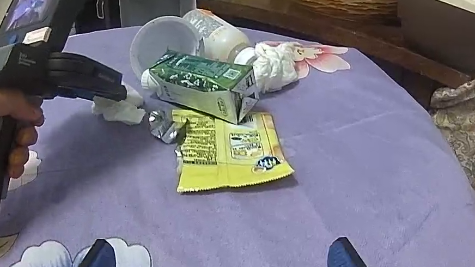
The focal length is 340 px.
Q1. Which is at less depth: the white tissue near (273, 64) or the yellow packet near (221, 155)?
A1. the yellow packet

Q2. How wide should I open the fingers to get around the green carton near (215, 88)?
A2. around 2.1 in

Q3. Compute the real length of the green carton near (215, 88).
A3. around 4.6 in

